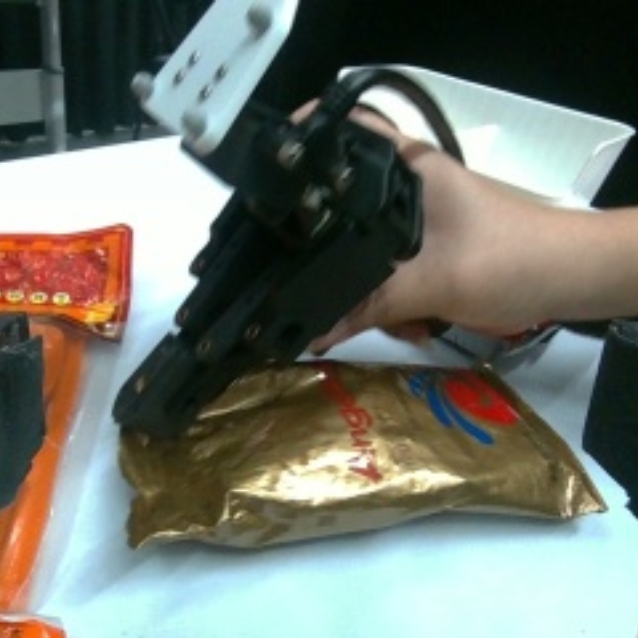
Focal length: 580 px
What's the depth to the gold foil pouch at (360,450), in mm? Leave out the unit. 209
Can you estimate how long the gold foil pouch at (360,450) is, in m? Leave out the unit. 0.177
